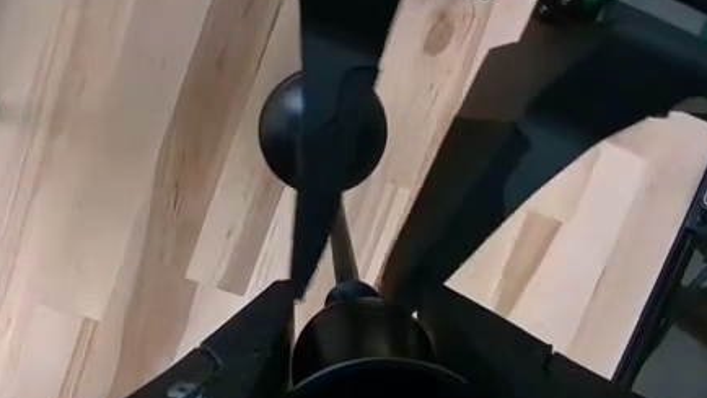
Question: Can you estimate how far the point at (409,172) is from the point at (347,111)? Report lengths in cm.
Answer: 29.2 cm.

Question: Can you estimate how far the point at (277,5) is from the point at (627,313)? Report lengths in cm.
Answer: 36.9 cm.

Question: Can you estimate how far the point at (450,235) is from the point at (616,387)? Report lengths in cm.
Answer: 4.8 cm.

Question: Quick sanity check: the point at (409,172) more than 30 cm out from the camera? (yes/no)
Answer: Yes.

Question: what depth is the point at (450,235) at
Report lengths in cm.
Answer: 11.0 cm.

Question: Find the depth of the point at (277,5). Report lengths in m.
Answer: 0.356 m.

